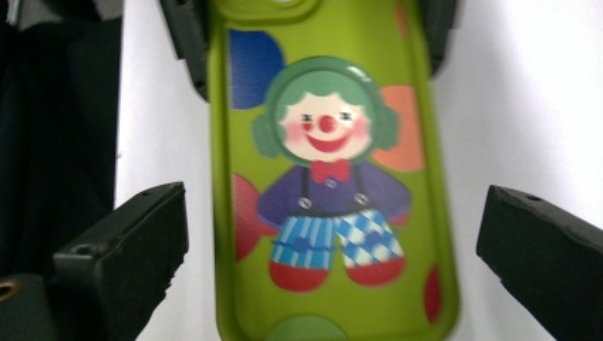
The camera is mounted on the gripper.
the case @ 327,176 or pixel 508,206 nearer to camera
pixel 508,206
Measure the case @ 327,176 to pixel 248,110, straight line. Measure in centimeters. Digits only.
3.5
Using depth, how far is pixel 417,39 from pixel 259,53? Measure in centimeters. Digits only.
5.6
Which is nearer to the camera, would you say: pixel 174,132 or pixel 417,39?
pixel 417,39
